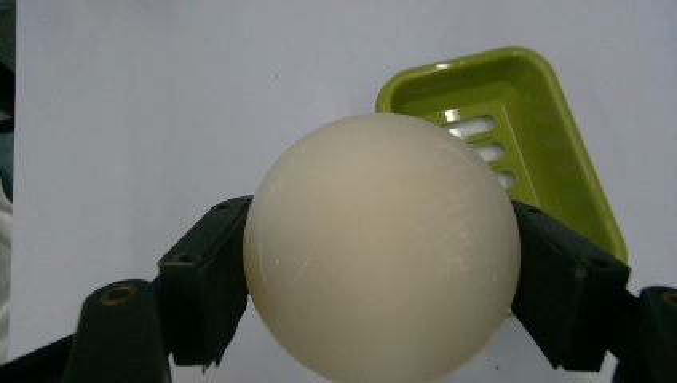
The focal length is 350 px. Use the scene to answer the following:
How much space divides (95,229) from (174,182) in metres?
0.054

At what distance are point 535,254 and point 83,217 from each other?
0.237 meters

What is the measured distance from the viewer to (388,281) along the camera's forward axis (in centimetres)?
7.1

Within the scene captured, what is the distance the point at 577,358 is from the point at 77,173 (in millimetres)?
260

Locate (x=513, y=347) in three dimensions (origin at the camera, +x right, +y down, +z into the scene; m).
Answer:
(0.092, 0.081, 0.180)

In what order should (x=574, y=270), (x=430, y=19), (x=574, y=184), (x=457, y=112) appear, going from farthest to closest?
(x=430, y=19) > (x=457, y=112) > (x=574, y=184) > (x=574, y=270)

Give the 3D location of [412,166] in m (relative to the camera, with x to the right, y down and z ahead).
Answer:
(0.016, -0.005, 0.074)

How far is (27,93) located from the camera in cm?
22.9

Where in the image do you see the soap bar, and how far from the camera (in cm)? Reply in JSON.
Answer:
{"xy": [382, 246], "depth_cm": 7.1}

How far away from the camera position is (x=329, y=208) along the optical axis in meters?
0.073

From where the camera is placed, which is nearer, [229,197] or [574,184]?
[574,184]

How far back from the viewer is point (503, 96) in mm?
196

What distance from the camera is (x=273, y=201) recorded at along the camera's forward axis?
0.077 m

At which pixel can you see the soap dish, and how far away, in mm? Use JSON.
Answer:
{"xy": [527, 112], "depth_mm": 188}

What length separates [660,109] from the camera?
0.674 ft

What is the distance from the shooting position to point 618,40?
0.217m

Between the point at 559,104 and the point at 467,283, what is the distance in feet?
0.468

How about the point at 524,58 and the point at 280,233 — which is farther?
the point at 524,58

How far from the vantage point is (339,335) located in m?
0.072
